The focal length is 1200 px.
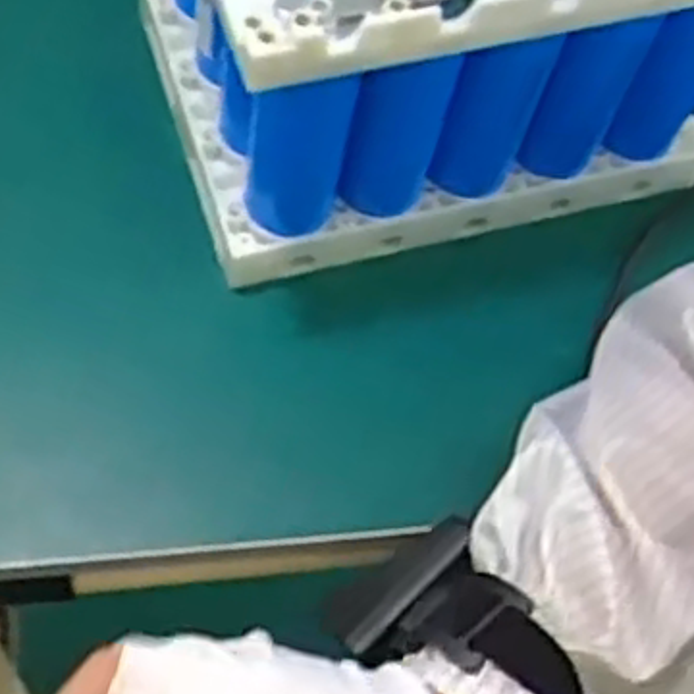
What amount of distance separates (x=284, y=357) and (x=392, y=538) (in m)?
0.093

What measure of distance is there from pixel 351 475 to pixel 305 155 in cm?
13.5

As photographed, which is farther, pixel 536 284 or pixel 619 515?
pixel 536 284

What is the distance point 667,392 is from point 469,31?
15.4cm

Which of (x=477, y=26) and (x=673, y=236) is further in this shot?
(x=673, y=236)

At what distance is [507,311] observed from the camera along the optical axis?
1.830 ft

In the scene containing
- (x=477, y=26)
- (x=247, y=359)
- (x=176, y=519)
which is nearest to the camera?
(x=477, y=26)

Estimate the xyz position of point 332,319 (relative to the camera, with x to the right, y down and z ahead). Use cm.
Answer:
(-0.7, -1.3, 55.0)

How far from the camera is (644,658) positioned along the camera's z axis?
423 millimetres

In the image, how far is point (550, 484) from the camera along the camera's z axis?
446mm

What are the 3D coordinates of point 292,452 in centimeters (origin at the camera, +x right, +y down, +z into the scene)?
(-2.4, 4.4, 50.9)

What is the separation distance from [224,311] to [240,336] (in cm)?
1.4

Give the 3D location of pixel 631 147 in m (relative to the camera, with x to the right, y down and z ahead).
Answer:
(0.127, -0.090, 0.546)

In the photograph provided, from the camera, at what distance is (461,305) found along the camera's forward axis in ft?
1.833

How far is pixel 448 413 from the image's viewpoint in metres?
0.527

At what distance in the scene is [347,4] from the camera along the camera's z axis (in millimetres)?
425

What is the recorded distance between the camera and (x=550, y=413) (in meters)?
0.493

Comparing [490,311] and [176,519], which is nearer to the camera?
[176,519]

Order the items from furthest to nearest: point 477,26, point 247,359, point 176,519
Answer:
point 247,359, point 176,519, point 477,26

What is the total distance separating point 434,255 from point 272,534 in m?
0.157

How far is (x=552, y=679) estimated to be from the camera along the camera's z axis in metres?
0.417

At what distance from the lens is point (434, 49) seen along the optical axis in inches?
16.85

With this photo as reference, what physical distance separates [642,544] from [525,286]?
162mm
